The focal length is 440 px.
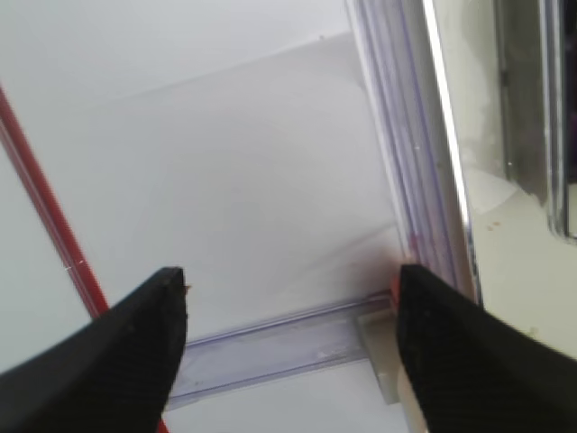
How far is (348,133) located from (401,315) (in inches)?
4.05

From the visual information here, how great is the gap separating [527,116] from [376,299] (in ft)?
0.366

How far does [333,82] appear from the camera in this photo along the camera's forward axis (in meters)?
0.192

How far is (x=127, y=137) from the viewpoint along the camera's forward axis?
0.200m

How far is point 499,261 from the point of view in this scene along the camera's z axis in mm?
221

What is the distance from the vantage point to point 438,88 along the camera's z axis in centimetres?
17.9

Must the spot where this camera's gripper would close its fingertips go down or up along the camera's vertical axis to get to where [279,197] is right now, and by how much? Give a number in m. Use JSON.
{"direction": "up", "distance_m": 0.027}

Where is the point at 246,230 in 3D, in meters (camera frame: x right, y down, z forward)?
(-0.021, 0.017, 0.216)

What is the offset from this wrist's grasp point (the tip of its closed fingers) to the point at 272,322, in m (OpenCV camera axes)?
(-0.010, 0.039, 0.113)

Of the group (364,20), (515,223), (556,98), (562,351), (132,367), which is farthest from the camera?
(562,351)

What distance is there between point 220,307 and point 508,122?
0.532 ft

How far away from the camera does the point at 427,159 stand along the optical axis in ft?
0.667

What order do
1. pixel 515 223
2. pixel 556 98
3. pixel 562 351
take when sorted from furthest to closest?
1. pixel 562 351
2. pixel 515 223
3. pixel 556 98

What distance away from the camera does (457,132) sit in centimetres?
19.9

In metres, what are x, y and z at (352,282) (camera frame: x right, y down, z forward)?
(0.032, 0.045, 0.226)

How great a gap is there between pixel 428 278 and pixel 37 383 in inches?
3.25

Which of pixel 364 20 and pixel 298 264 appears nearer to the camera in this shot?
pixel 364 20

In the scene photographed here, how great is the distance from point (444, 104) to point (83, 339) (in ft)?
0.504

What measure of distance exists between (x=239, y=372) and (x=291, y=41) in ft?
0.571

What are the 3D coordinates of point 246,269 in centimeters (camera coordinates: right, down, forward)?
(-2.2, 3.7, 22.3)

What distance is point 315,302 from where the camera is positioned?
23.0cm

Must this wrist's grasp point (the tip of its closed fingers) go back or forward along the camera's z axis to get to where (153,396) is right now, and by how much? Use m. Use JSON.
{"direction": "back", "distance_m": 0.024}

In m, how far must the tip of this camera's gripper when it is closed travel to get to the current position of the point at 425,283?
0.036

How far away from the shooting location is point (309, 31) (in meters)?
0.186

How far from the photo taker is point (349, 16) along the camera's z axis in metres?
0.184

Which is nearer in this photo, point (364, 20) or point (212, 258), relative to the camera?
point (364, 20)

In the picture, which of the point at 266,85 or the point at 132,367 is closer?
the point at 132,367
